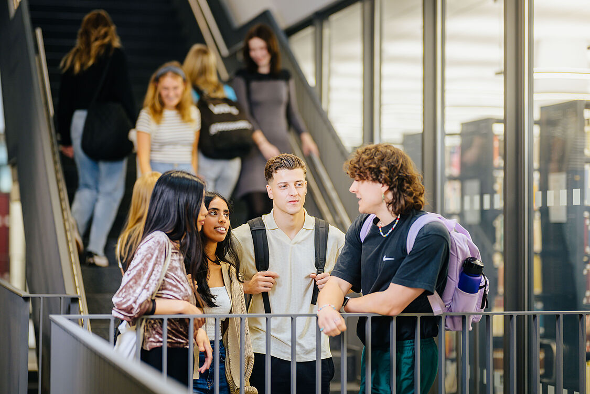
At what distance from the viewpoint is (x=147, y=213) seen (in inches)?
120

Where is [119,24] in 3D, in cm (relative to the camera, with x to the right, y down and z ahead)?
(-261, -256, 1023)

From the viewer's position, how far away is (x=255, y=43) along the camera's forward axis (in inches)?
264

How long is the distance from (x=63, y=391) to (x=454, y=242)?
1.73 metres

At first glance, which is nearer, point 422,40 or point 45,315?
point 45,315

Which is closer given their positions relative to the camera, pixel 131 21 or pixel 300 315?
pixel 300 315

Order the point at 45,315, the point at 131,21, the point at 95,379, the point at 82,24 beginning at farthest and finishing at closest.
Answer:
the point at 131,21 > the point at 82,24 > the point at 45,315 > the point at 95,379

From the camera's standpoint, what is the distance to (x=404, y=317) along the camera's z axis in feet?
10.0

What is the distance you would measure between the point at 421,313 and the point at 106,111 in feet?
12.9

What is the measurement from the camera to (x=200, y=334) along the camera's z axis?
300 centimetres

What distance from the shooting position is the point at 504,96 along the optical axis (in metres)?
5.57

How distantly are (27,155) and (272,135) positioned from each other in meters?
2.20

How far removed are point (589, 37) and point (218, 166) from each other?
10.7 ft

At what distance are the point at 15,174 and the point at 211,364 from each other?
20.2 ft

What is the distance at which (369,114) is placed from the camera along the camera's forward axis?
27.5ft

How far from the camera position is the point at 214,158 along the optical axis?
6250 millimetres

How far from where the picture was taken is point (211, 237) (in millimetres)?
3338

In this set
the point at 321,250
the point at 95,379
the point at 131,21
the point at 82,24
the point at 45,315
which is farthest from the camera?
the point at 131,21

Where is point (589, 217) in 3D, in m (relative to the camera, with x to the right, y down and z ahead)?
(2.04, 0.14, 4.77)

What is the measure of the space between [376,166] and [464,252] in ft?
1.76

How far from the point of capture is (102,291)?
5676mm

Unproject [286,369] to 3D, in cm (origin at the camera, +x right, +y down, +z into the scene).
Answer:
(-4, 83, 332)

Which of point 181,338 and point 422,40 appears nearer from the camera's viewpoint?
point 181,338
